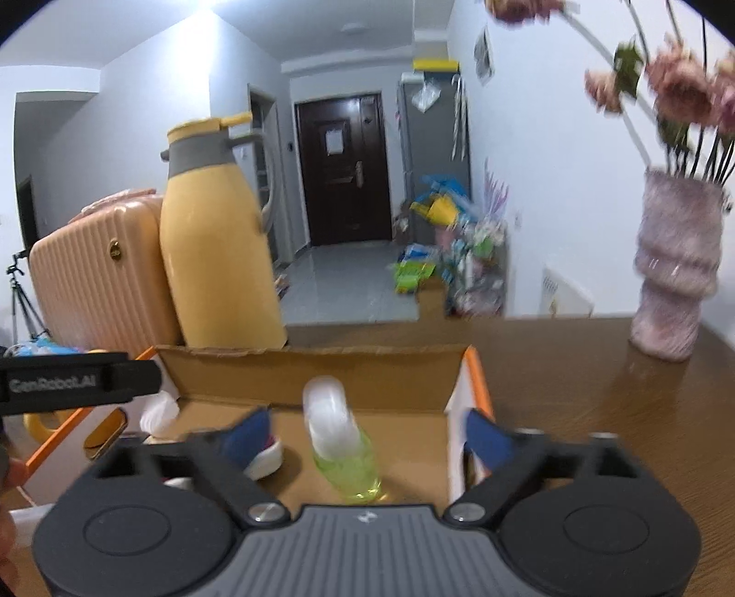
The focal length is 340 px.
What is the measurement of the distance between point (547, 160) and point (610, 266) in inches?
22.89

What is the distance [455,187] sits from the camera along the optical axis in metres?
2.294

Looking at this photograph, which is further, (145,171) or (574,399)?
(145,171)

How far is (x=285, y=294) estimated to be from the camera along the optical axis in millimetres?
3169

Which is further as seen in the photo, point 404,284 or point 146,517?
point 404,284

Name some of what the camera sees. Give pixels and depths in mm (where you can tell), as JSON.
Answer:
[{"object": "vase", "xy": [673, 271]}, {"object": "wooden table", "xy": [597, 391], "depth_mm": 301}, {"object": "small bottle", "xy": [342, 448]}]

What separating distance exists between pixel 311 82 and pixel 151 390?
4.882 m

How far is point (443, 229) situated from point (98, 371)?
2.520 metres

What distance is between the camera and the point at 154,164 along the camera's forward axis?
2.207m

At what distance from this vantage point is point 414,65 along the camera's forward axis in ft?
7.516

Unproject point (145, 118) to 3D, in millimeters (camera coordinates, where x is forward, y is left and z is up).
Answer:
(2022, 1902, 1817)

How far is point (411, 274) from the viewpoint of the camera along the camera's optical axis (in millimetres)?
2534

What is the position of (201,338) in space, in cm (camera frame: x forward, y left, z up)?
(39.2, 20.9, -0.9)

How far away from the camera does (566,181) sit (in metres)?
0.978

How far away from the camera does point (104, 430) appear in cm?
24.2

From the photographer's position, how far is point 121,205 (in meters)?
0.327

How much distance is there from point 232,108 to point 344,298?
2.038 m

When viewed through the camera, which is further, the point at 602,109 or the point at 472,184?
the point at 472,184
